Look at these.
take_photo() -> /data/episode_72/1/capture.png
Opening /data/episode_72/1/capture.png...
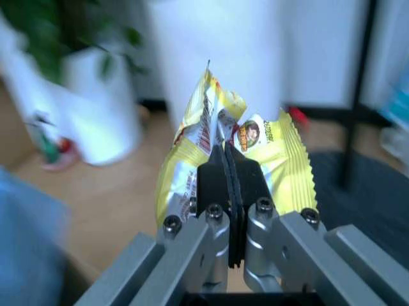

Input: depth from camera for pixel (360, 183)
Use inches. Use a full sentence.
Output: Pixel (360, 183) is at a depth of 23.9 in.
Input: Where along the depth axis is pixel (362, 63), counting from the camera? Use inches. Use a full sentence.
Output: Pixel (362, 63) lies at roughly 17.2 in from the camera.
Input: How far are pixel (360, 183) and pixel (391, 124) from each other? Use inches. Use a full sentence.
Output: As the crow flies, pixel (360, 183) to pixel (391, 124) is 14.2 in.
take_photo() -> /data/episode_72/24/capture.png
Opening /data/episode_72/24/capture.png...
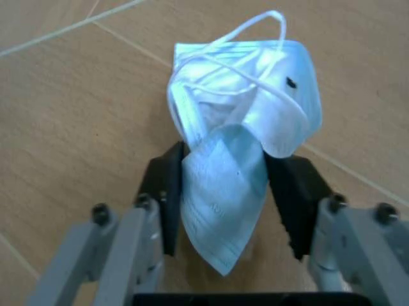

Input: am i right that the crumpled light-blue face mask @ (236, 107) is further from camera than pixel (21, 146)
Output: no
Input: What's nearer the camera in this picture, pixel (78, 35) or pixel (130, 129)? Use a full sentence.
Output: Between pixel (78, 35) and pixel (130, 129), the one closer to the camera is pixel (130, 129).
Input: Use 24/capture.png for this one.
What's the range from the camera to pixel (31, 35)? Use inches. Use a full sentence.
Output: Looking through the camera, pixel (31, 35) is about 7.9 in away.
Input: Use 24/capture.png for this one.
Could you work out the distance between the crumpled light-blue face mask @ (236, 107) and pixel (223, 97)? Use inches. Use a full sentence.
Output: The crumpled light-blue face mask @ (236, 107) and pixel (223, 97) are 0.5 in apart.
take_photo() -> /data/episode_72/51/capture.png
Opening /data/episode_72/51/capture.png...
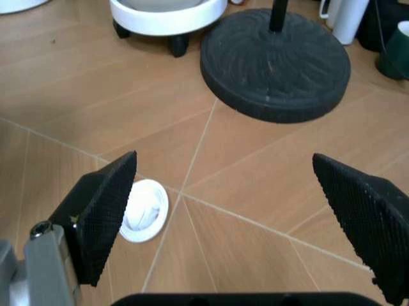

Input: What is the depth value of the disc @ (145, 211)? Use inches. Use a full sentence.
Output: Relative to the camera, the disc @ (145, 211) sits at a depth of 15.2 in.
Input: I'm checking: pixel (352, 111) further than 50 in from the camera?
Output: no
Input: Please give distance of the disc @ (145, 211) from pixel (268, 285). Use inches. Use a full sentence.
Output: Taking depth into account, the disc @ (145, 211) and pixel (268, 285) are 9.1 in apart.
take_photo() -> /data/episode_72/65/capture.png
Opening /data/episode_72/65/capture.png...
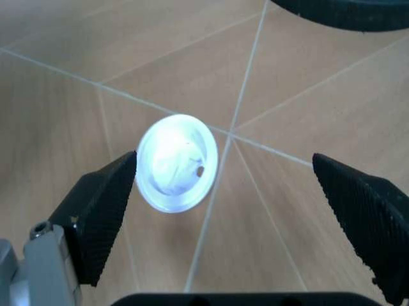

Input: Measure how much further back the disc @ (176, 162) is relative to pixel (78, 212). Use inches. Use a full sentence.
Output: Compared with pixel (78, 212), the disc @ (176, 162) is farther from the lens by 7.2 in.
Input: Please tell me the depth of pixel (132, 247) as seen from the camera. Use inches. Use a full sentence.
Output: Relative to the camera, pixel (132, 247) sits at a depth of 8.9 in.
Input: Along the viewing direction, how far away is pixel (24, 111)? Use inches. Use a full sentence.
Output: Pixel (24, 111) has a depth from the camera of 12.0 in.
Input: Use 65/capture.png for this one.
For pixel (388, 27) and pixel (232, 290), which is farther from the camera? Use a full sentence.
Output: Looking at pixel (388, 27) and pixel (232, 290), the one further back is pixel (388, 27).
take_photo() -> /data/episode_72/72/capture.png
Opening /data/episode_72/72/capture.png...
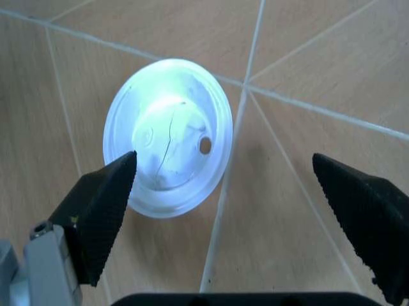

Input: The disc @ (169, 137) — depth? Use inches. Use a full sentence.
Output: From the lens, the disc @ (169, 137) is about 6.7 in away.
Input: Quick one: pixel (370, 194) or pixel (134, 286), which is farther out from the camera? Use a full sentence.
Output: Comparing pixel (370, 194) and pixel (134, 286), the more distant object is pixel (134, 286).
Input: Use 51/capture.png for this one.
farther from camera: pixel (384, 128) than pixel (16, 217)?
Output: yes
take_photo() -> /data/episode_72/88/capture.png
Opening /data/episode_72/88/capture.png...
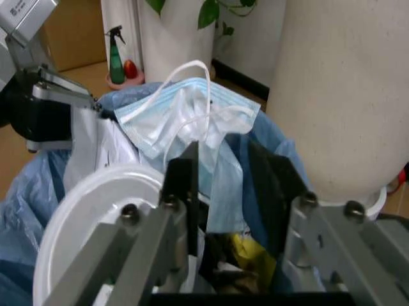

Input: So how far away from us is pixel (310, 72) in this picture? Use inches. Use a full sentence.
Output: The depth of pixel (310, 72) is 18.7 in.
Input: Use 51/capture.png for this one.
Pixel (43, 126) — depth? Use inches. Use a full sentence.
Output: From the lens, pixel (43, 126) is about 20.2 in away.
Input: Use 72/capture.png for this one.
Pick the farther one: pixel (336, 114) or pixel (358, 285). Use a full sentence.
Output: For pixel (336, 114) versus pixel (358, 285), the deeper object is pixel (336, 114).
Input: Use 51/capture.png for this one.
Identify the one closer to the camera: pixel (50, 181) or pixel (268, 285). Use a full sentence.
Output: Pixel (50, 181) and pixel (268, 285) differ in depth, and the closer of them is pixel (268, 285).
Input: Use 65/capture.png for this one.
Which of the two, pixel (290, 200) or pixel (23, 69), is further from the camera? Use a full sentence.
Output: Between pixel (23, 69) and pixel (290, 200), the one that lies farther from the camera is pixel (23, 69).
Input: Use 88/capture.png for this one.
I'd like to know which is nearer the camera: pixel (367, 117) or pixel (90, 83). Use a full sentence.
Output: Looking at pixel (367, 117) and pixel (90, 83), the camera sits closer to pixel (367, 117).
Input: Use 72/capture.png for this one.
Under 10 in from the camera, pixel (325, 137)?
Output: yes
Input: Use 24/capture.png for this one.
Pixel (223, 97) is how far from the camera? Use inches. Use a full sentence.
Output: The camera sees pixel (223, 97) at a depth of 5.5 in.
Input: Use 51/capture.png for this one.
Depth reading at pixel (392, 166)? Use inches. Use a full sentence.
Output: The depth of pixel (392, 166) is 17.1 in.
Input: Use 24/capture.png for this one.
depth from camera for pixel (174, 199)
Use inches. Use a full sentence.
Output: The camera is separated from pixel (174, 199) by 3.9 in.
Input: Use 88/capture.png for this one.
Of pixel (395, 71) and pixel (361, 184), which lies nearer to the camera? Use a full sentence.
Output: Between pixel (395, 71) and pixel (361, 184), the one closer to the camera is pixel (395, 71).
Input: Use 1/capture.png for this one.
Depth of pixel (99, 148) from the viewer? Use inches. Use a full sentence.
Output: Pixel (99, 148) sits 41.7 in from the camera.
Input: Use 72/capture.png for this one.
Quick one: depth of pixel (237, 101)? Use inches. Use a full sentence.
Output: Along the camera's viewing axis, pixel (237, 101) is 7.3 in out.
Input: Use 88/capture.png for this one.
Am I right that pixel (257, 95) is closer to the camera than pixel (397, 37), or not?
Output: no
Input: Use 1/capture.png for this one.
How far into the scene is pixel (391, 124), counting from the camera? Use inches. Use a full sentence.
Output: Pixel (391, 124) appears at a camera distance of 31.5 in.
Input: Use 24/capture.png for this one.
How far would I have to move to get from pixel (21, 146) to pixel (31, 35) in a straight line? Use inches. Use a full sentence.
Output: The estimated distance from pixel (31, 35) to pixel (21, 146) is 3.5 in.
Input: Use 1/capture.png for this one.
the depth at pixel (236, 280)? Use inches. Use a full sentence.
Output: The z-distance from the camera to pixel (236, 280) is 20.2 in.
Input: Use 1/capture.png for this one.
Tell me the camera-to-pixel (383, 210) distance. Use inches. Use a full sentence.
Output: Pixel (383, 210) is at a depth of 21.5 in.
